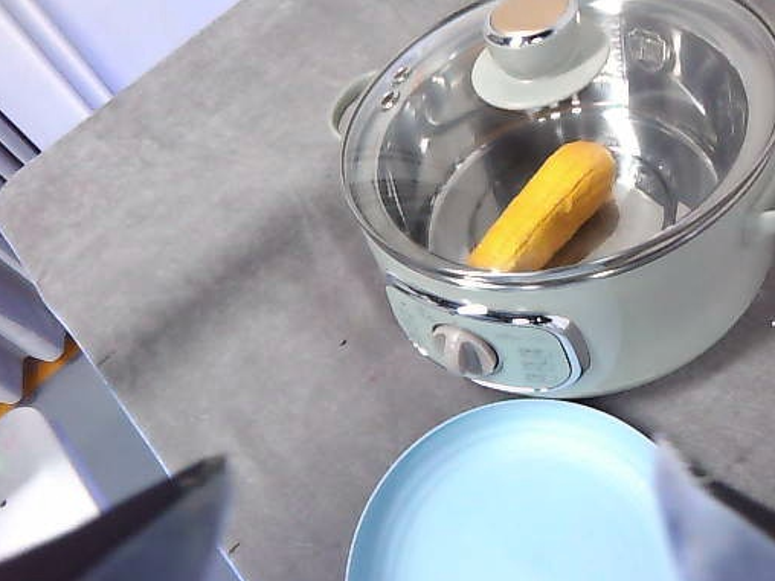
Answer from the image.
[request] Hit the lid from its right side, as seen in the image: would it move toward the picture's middle?
[reply] yes
[request] Would the lid survive a crop that discards everything to the right of the gripper?
[reply] no
[request] Which way, left or right, should the corn be pushed, as seen from the camera, to bring it to the middle of the picture?
[reply] left
[request] To slip past the corn without contact, should the gripper travel along the left or right part of the frame?
[reply] left
